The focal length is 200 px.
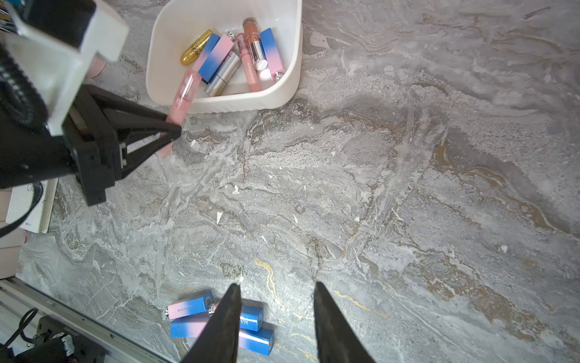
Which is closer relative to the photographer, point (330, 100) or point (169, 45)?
point (330, 100)

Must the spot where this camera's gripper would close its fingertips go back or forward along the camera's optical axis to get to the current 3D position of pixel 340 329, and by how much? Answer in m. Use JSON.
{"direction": "back", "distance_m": 0.030}

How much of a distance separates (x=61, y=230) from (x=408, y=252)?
67.5cm

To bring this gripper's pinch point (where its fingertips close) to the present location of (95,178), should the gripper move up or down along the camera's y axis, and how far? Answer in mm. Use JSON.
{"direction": "up", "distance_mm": 51}

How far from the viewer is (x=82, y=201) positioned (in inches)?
17.31

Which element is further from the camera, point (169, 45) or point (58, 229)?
point (58, 229)

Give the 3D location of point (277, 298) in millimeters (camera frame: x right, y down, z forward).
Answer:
(-1, 155, 282)

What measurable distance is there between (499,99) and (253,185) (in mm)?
313

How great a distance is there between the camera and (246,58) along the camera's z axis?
0.32 meters

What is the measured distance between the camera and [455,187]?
23.1cm

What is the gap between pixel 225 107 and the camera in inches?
12.05

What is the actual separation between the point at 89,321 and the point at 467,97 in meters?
0.70

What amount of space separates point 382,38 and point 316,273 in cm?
30.9

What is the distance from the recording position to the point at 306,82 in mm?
303

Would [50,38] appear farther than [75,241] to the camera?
No

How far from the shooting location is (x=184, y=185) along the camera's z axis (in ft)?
1.17

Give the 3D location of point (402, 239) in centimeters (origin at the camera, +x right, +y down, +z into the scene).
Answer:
(14.9, 6.7, 24.2)

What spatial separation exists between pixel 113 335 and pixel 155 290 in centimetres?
12.6

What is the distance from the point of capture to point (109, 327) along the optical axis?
0.38 meters

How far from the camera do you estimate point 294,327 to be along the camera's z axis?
27.1cm

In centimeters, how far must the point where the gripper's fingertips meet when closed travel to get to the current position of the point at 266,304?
22.3

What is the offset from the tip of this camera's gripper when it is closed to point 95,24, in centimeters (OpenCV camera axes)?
(-11.4, -14.0, 3.0)

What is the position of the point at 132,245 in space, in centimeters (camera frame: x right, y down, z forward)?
(-27.2, 11.6, 38.0)

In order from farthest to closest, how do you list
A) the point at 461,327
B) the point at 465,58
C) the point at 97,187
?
the point at 465,58, the point at 461,327, the point at 97,187

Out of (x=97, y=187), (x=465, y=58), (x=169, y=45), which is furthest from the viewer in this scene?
(x=169, y=45)

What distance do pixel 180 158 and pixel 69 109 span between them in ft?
0.74

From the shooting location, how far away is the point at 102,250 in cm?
40.4
